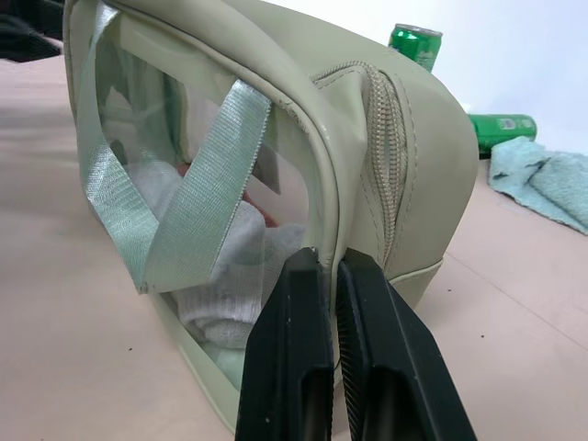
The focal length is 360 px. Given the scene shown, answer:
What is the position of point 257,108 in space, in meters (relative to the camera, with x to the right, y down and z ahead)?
(-0.009, -0.032, 0.102)

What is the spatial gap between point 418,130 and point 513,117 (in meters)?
0.517

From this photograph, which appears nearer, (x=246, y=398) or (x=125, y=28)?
(x=246, y=398)

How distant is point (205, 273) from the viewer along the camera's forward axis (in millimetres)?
128

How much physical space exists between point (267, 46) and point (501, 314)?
0.248 metres

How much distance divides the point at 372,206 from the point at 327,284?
33mm

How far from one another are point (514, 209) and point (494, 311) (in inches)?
7.50

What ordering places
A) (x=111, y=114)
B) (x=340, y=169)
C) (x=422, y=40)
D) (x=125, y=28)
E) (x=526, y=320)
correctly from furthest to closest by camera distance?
(x=422, y=40) → (x=526, y=320) → (x=111, y=114) → (x=125, y=28) → (x=340, y=169)

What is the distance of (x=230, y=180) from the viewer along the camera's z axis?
0.110 m

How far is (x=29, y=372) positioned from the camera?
0.557ft

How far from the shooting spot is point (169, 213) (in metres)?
0.116

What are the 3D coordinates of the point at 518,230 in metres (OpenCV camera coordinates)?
(0.229, 0.009, 0.363)

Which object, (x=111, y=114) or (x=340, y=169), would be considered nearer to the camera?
(x=340, y=169)

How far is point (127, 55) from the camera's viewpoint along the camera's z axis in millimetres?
173

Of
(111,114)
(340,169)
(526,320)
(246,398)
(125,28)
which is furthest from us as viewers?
(526,320)

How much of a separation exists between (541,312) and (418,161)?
0.226 meters

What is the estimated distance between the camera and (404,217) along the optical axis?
0.121 meters

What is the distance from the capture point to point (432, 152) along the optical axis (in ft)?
0.376

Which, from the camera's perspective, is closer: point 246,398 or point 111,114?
point 246,398

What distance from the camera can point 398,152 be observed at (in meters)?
0.108

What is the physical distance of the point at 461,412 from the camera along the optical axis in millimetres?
56

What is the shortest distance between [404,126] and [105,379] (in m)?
0.174

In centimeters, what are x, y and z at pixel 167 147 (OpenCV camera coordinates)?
(-7.3, -4.4, 21.7)
